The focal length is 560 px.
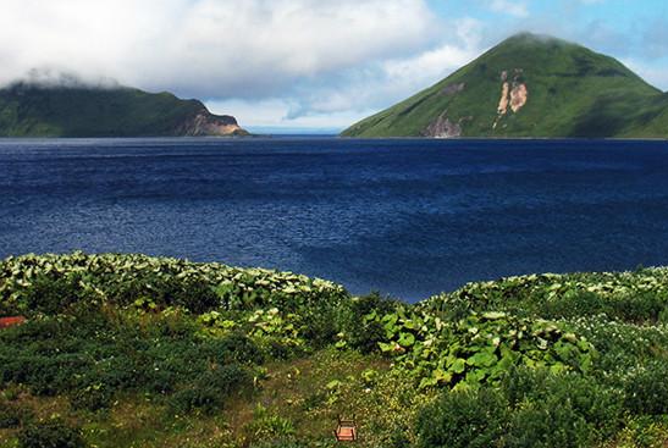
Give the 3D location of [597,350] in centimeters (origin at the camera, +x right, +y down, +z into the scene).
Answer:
(674, 323, 1486)

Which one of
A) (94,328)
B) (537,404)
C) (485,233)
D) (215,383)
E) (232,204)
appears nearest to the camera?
(537,404)

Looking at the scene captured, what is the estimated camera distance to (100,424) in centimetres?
1273

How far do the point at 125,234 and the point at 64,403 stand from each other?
1717 inches

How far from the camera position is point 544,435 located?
36.5 feet

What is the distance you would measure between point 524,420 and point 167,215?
2406 inches

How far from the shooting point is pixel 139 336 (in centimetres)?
1808

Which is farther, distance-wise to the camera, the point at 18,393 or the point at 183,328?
the point at 183,328

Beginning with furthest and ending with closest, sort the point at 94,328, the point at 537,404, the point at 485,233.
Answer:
the point at 485,233 > the point at 94,328 > the point at 537,404

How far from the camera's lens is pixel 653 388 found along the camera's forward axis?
41.6ft

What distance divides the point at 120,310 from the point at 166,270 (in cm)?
451

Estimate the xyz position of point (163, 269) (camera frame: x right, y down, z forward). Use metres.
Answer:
(-7.54, 1.98, 24.48)

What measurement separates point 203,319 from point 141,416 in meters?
6.88

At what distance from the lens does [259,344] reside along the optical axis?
17704 millimetres

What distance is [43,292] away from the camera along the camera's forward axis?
21.0 m

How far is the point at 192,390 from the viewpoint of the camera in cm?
1374

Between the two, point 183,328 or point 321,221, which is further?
point 321,221

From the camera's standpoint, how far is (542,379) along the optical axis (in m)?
12.9

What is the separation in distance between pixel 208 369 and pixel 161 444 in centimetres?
344

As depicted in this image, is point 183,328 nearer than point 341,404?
No

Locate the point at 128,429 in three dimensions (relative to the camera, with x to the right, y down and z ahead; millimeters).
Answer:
(-4564, 4543, 12537)

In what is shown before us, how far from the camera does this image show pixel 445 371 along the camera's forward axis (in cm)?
1468

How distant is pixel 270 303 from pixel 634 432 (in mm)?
13391
